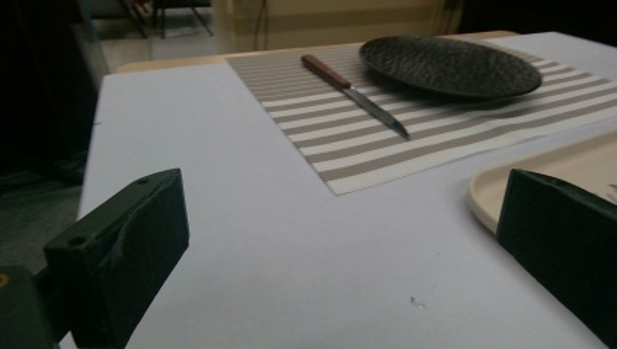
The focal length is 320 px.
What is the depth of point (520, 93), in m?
0.309
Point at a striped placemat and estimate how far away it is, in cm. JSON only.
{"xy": [406, 137], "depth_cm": 27.2}
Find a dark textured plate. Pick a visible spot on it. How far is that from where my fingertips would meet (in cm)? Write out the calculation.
Where the fingertips would meet: pixel (337, 192), depth ≈ 11.2 cm
Dark textured plate: pixel (448, 66), depth ≈ 40.7 cm
Forward = object depth − fingertip depth = 40.7 − 11.2 = 29.5 cm
Right of the fingertips ≈ 17.4 cm
Down from the fingertips ≈ -14.7 cm
Distance = √(forward² + right² + down²) = √(29.5² + 17.4² + (-14.7)²) = 37.3 cm
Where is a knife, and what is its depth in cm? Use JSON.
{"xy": [354, 93], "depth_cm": 33.4}
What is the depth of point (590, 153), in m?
0.261
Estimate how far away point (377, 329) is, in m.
0.142
